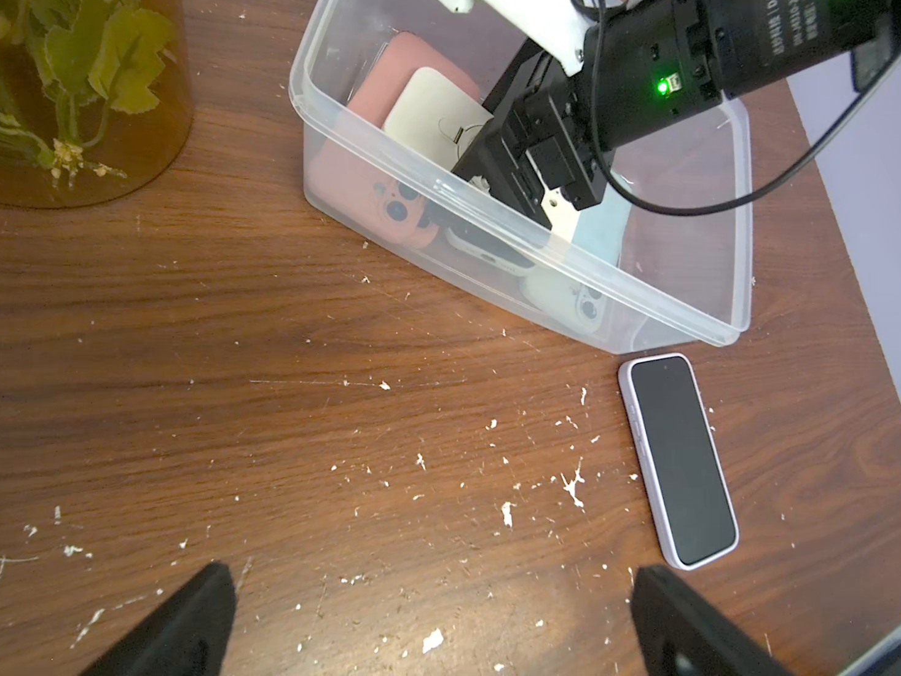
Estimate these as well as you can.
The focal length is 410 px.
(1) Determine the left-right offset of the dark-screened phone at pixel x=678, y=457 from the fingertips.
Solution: 0.202 meters to the right.
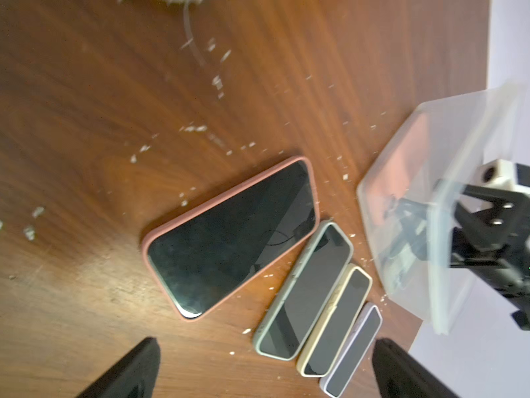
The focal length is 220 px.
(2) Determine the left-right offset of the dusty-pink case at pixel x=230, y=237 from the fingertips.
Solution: 0.025 meters to the left.
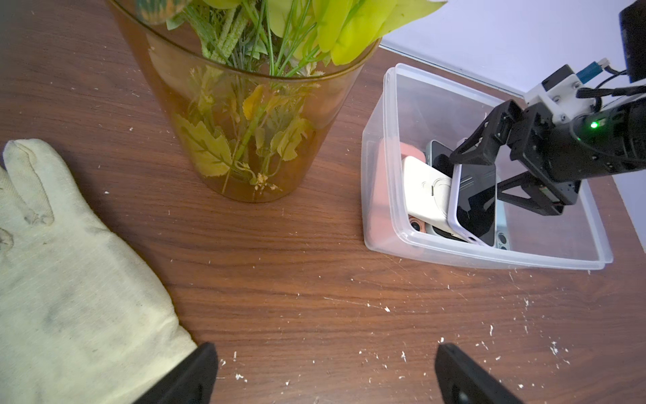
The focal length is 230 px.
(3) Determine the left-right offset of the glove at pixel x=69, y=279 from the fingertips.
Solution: 0.206 meters to the left.
